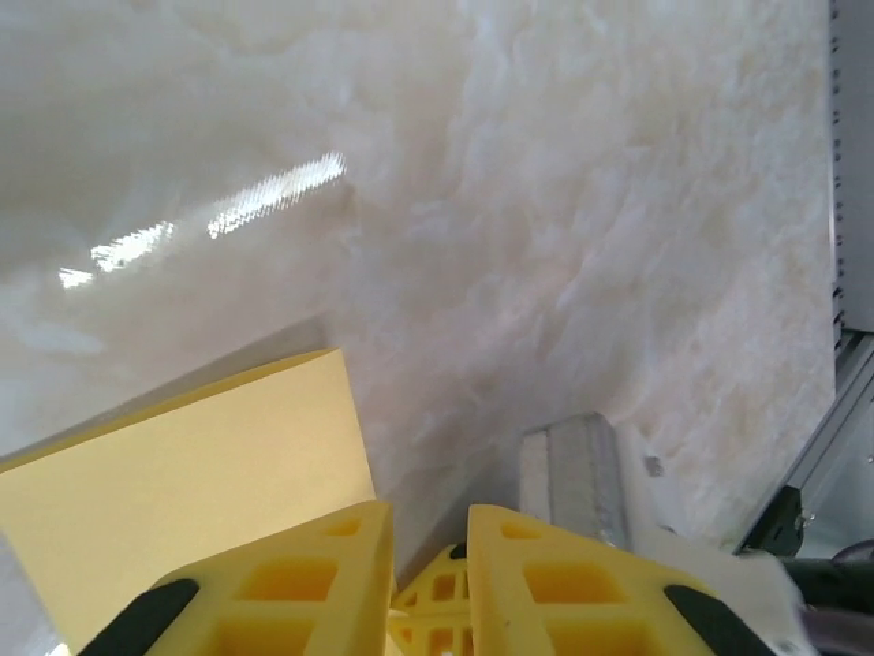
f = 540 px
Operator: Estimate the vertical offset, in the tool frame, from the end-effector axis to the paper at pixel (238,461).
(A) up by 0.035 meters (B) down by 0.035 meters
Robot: B
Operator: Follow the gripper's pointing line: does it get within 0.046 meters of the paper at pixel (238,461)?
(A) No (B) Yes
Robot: A
